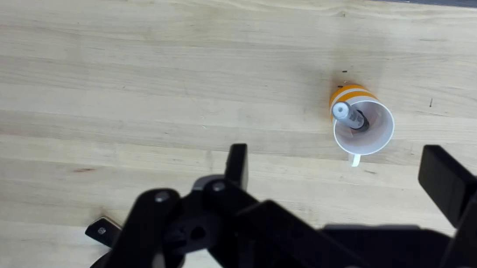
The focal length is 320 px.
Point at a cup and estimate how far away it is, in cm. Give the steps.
Pixel: (359, 143)
Edge pixels: (339, 88), (377, 150)
Span in pixels = √((377 − 339)² + (150 − 88)²) = 73 px
True span ≈ 9.7 cm
Distance = focal length × true span / span in pixels = 320 × 9.7 / 73 = 42.5 cm
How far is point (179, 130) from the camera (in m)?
0.488
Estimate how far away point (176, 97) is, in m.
0.469
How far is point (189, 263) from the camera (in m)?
0.590
